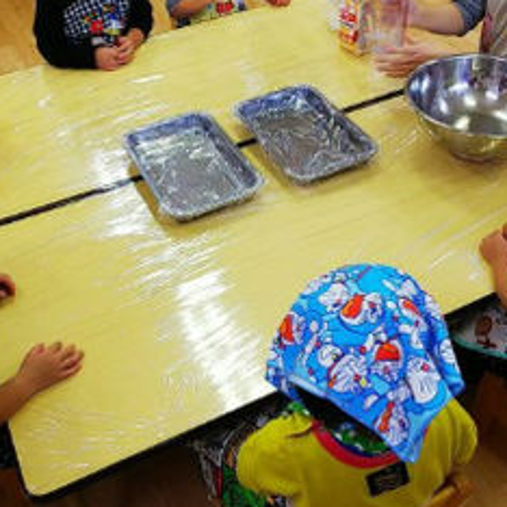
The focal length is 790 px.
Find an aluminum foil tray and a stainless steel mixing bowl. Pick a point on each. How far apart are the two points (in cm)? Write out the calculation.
Aluminum foil tray: at (306, 133), depth: about 162.1 cm
Stainless steel mixing bowl: at (484, 105), depth: about 165.7 cm
Gap across the image: about 38.0 cm
Depth gap = 165.7 - 162.1 = 3.6 cm
Total distance = sqrt(gap across the image^2 + depth gap^2) = sqrt(38.0^2 + 3.6^2) = 38.2 cm
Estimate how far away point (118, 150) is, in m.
1.589
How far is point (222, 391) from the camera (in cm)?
115.2
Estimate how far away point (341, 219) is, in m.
1.406
